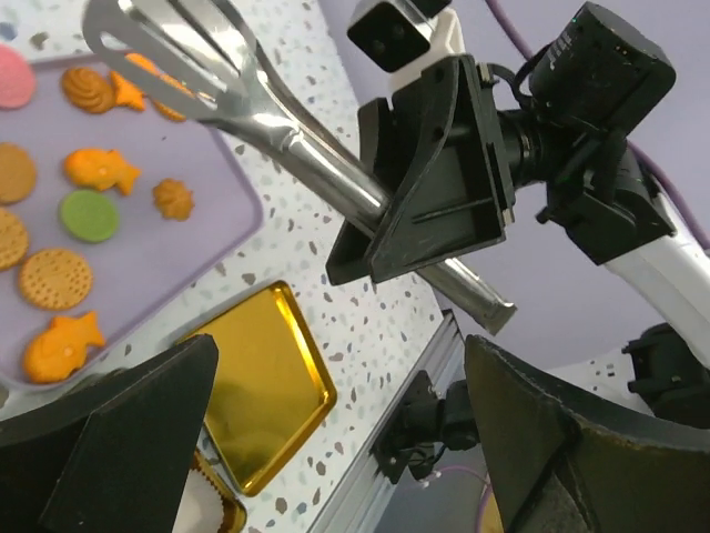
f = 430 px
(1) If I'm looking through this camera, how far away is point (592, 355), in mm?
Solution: I'd estimate 816 mm.
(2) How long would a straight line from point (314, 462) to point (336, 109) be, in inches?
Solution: ~21.7 in
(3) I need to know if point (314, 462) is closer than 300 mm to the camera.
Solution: Nope
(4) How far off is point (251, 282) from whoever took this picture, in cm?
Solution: 49.6 cm.
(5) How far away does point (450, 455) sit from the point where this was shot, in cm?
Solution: The depth is 76.8 cm.
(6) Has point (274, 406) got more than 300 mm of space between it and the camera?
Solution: Yep
